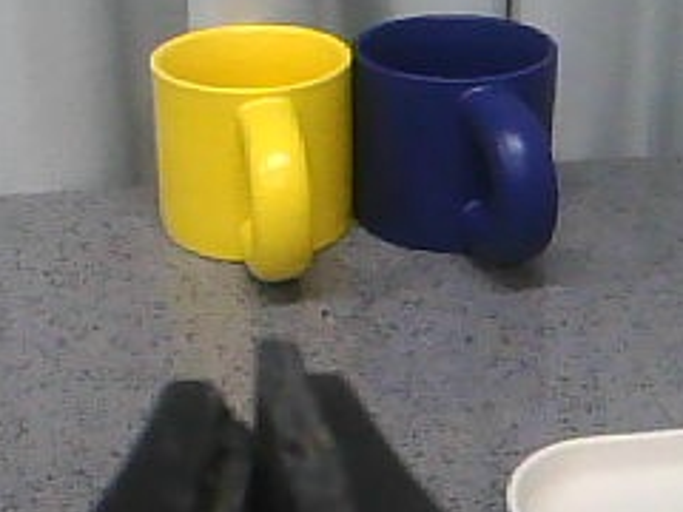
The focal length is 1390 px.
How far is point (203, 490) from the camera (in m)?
0.098
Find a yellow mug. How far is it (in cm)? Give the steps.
Pixel: (254, 100)
Endpoints: (157, 154), (347, 150)
Apparent size = √((347 − 157)² + (154 − 150)²) = 190 px
True size ≈ 8.3 cm
Depth = focal length × true size / apparent size = 1390 × 8.3 / 190 = 60.7 cm
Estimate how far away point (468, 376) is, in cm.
51.2
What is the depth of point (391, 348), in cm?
53.3
